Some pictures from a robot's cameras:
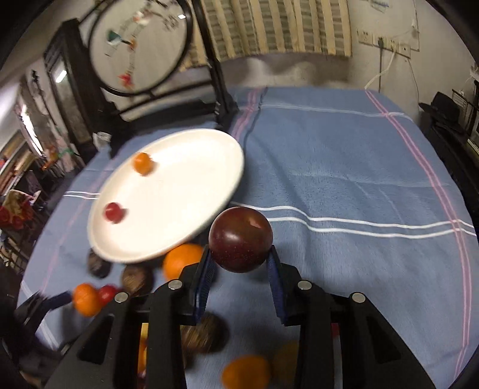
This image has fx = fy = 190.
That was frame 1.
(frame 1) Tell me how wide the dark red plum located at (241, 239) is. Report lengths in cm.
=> 3.7 centimeters
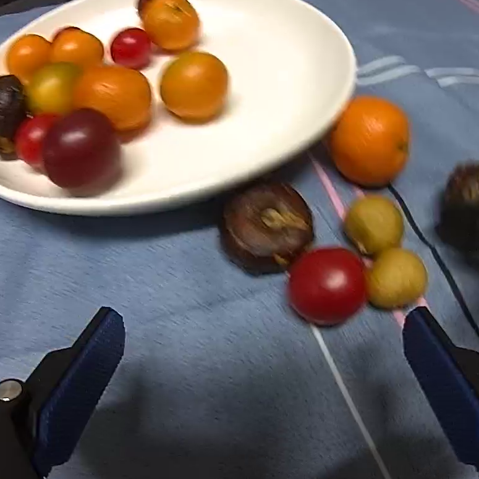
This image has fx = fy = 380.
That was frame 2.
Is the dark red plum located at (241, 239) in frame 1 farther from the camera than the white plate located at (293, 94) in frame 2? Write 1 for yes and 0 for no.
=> 0
